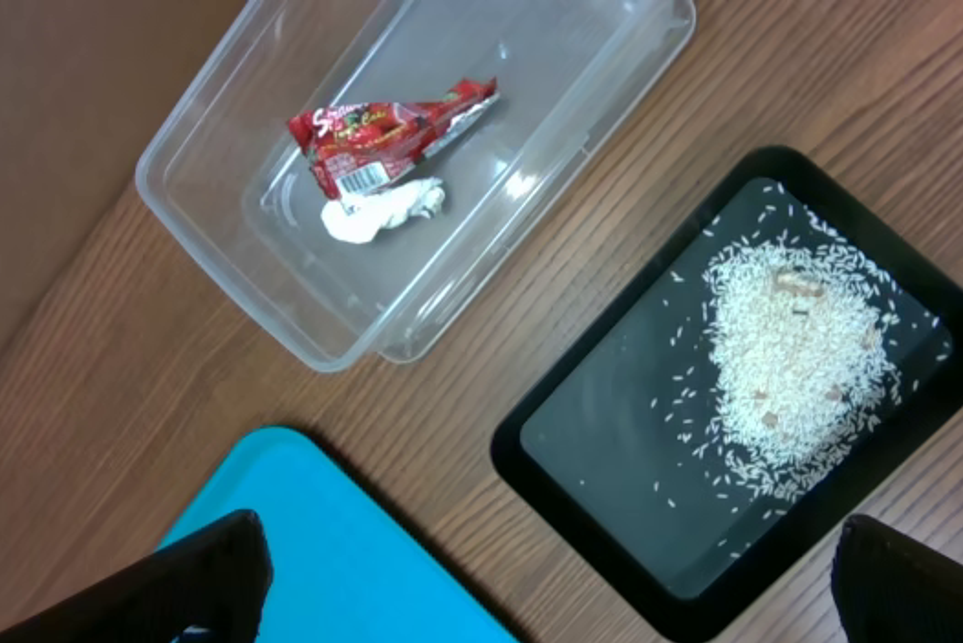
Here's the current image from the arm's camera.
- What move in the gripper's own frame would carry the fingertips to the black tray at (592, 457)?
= Right: 0.029 m; down: 0.184 m; forward: 0.270 m.
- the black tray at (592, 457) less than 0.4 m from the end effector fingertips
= Yes.
